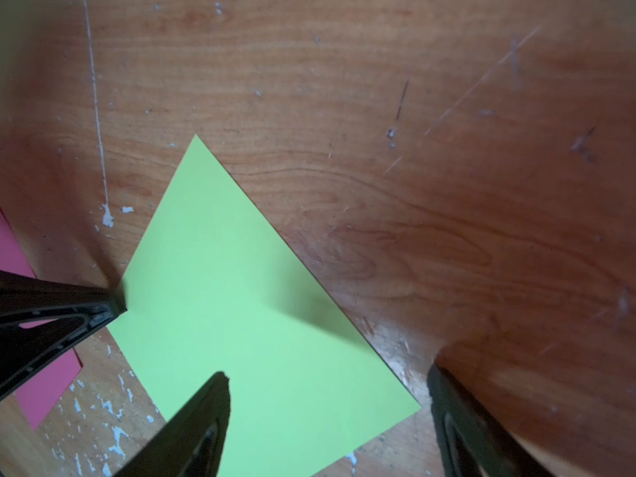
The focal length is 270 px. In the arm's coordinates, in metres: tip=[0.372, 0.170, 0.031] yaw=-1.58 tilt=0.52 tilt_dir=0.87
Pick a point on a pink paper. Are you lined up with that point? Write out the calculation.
Pink paper: at (42, 390)
Spot straight below the gripper: (349, 359)
Error right in the picture ≈ -0.289 m
Error up in the picture ≈ -0.102 m
Picture right, in the arm's axes = (cos(yaw), sin(yaw)) = (cos(-1.58), sin(-1.58)) = (-0.009, -1.000)
Picture up, in the arm's axes = (-sin(yaw), cos(yaw)) = (1.000, -0.009)
Move = error right × picture right + error up × picture up = -0.289 × (-0.009, -1.000) + (-0.102) × (1.000, -0.009) = (-0.099, 0.290) m
New position = tip + move = (0.372, 0.170) + (-0.099, 0.290) = (0.273, 0.460) m
Length of the move = √((-0.099)² + 0.290²) = 0.306 m
Lined up (within 0.02 m)? 0.306 ≥ 0.02, so no
